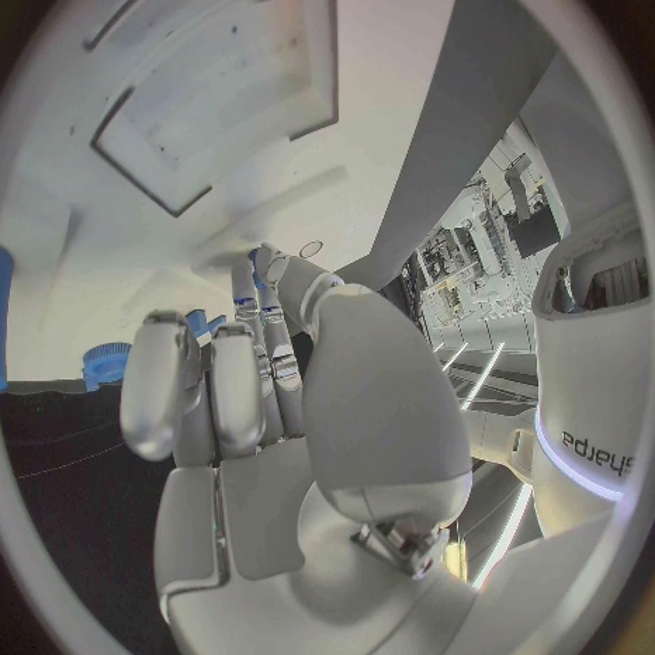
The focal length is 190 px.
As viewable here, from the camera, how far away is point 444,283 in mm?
3022

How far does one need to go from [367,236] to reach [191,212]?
18.1cm

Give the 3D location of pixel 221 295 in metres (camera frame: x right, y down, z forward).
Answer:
(-0.094, -0.022, 0.152)

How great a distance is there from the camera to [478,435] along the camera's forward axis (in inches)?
13.08

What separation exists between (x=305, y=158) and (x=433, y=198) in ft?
0.62

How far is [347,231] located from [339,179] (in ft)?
0.22

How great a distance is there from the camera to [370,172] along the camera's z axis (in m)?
0.11

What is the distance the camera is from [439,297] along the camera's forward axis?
3.42 metres

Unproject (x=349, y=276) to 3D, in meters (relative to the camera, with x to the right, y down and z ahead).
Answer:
(0.038, -0.072, 0.328)

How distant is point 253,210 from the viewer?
0.09 m

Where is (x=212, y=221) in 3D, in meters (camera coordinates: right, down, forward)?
(-0.059, -0.044, 0.082)

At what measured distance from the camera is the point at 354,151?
0.09 meters

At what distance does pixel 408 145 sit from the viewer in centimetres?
9.8

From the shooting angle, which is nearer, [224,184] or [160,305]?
[224,184]

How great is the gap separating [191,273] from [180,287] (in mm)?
16

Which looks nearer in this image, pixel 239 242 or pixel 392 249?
pixel 239 242

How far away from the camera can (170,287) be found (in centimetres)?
10.4

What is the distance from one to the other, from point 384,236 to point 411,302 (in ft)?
1.70

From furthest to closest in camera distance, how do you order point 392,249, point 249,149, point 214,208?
point 392,249 > point 214,208 > point 249,149

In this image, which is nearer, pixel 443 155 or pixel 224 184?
pixel 224 184

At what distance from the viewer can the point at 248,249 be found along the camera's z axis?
118 mm

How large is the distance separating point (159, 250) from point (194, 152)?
2.58 inches

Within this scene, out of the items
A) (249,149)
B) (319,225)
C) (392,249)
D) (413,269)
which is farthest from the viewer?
(413,269)
